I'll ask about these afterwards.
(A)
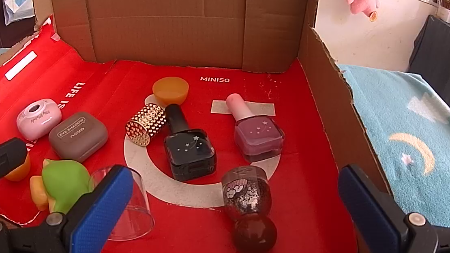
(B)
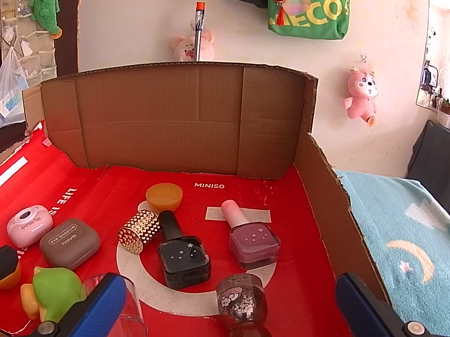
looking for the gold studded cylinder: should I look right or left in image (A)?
left
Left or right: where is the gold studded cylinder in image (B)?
left
